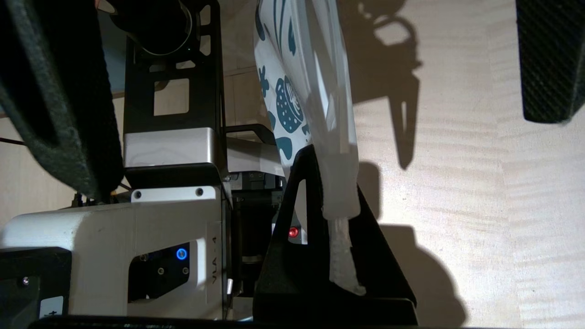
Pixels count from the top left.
### Estimate how far pixel (552, 297) lies from pixel (203, 228) in the physical scene. In millimetres, please.
333 millimetres

### depth check: pixel (44, 276) vs pixel (457, 148), which is farther
pixel (457, 148)

### Depth estimate for pixel (86, 293), please. In millimetres, please.
185 millimetres

### Report the depth value at pixel (509, 69). In millimetres, please.
226 millimetres

